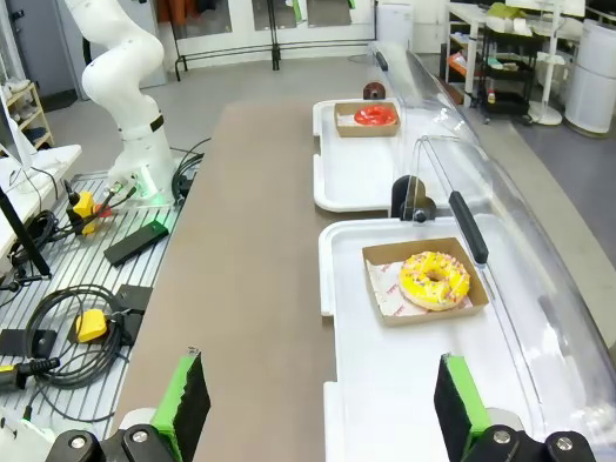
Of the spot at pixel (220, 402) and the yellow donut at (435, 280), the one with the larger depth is the yellow donut at (435, 280).
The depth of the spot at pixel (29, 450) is 0.44m.
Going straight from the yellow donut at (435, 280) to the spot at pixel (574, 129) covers 3.10m.
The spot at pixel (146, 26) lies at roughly 3.35m from the camera.
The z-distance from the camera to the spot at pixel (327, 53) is 4.00m.
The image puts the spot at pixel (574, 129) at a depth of 2.82m.
